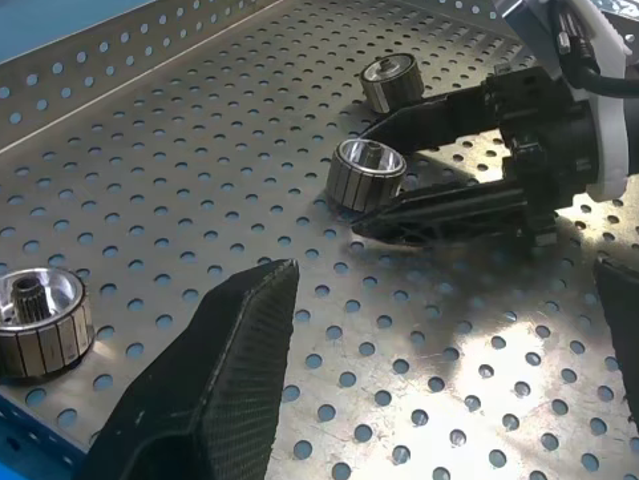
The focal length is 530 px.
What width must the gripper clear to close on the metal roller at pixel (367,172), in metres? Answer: 0.032 m
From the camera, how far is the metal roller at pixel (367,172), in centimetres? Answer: 23.4 cm
